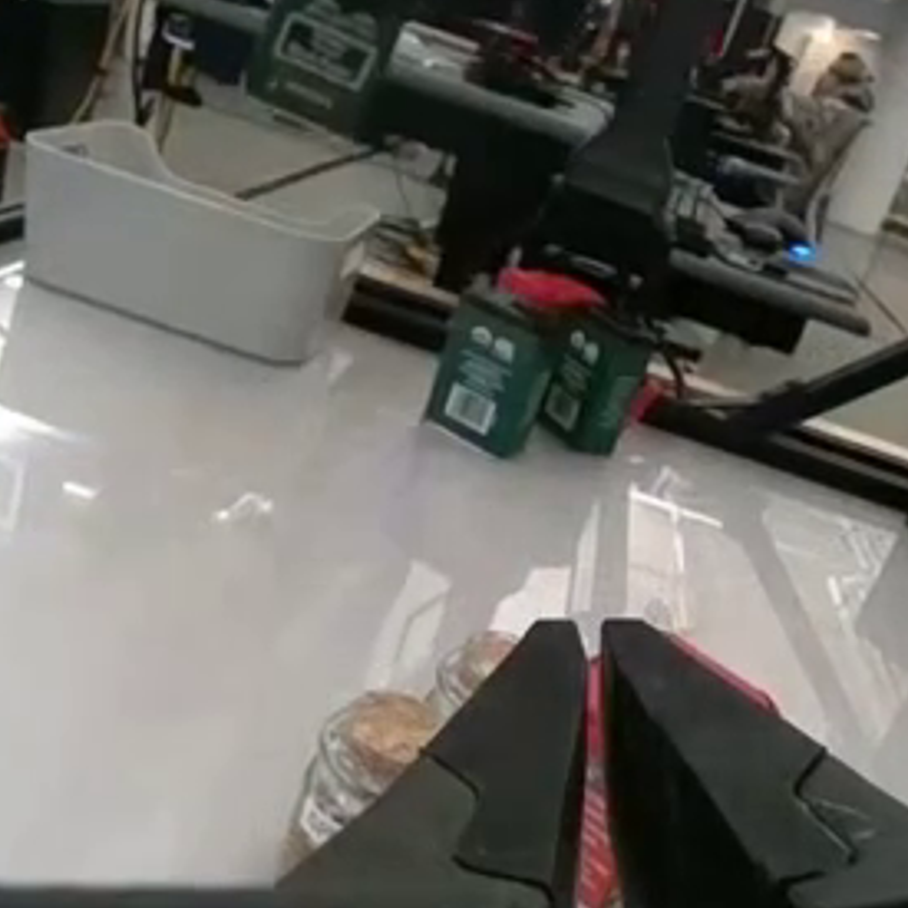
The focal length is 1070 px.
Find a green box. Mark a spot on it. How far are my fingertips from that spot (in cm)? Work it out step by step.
Where the fingertips would meet: pixel (593, 664), depth ≈ 11.0 cm
Green box: pixel (599, 378), depth ≈ 62.5 cm
Forward = object depth - fingertip depth = 62.5 - 11.0 = 51.5 cm
Right of the fingertips ≈ 5.1 cm
Down from the fingertips ≈ -7.7 cm
Distance = √(forward² + right² + down²) = √(51.5² + 5.1² + (-7.7)²) = 52.3 cm
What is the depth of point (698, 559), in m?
0.567
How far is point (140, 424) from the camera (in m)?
0.492
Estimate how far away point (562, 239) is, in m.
0.700
